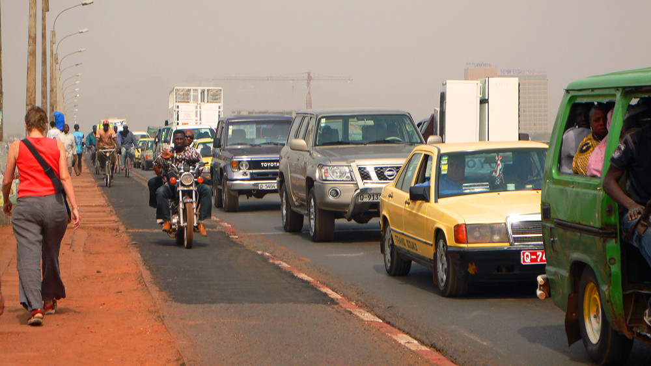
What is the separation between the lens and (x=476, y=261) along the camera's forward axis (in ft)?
27.5

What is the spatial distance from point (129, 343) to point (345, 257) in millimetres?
5797

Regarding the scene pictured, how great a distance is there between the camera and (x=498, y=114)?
2317 centimetres

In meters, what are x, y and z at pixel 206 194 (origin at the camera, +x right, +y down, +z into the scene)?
(-1.76, 0.17, 13.39)

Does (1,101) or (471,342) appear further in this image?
(1,101)

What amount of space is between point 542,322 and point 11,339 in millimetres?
4285

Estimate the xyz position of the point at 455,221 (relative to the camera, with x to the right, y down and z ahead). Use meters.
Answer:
(1.21, 0.36, 8.50)

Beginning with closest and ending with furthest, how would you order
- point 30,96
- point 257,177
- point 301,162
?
1. point 301,162
2. point 257,177
3. point 30,96

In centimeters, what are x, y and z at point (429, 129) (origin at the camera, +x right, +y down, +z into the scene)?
(333, -172, 2898)

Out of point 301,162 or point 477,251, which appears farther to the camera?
point 301,162

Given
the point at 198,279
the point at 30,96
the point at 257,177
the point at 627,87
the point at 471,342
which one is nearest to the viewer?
the point at 627,87

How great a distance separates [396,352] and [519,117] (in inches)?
714

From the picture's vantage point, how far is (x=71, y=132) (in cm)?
2994

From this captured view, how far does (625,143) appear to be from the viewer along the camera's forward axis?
18.0ft

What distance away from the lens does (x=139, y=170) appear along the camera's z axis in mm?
47219

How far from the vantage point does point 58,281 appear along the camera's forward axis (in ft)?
25.8

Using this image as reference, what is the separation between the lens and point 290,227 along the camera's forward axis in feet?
52.0

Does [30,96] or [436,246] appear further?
[30,96]

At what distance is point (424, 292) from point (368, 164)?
4.50m

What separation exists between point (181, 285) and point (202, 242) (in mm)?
4355

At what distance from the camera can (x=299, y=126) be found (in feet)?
52.9

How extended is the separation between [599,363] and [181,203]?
8.09 meters

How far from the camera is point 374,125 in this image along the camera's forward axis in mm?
15141
